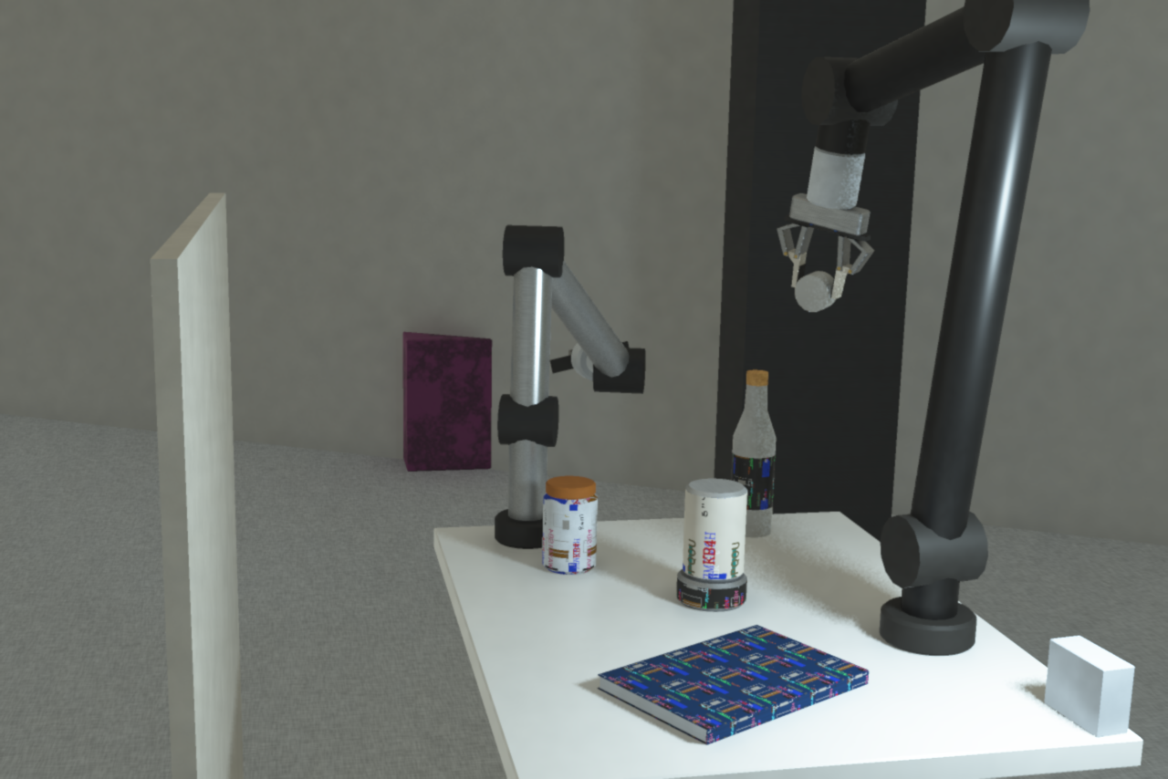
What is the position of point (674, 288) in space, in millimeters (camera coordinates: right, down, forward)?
(283, -315, 4323)

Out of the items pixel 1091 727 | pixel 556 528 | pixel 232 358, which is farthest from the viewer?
pixel 232 358

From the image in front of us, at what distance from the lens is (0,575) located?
3.527 metres

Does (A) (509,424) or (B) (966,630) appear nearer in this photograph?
(B) (966,630)

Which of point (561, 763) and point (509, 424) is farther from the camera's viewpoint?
point (509, 424)

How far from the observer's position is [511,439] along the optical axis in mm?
1860

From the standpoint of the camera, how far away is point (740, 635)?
1.540m

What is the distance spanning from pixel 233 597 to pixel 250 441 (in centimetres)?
324.1

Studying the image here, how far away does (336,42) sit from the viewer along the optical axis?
179.34 inches

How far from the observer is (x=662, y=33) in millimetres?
4189

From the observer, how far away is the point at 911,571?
152.5 cm

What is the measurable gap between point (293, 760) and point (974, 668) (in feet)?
4.884

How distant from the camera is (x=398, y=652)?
308.4cm

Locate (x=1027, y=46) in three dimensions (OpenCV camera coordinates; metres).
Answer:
(0.431, -0.333, 1.346)

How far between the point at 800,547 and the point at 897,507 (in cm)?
240.6

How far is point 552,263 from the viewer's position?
1830mm

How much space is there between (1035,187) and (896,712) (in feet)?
9.355
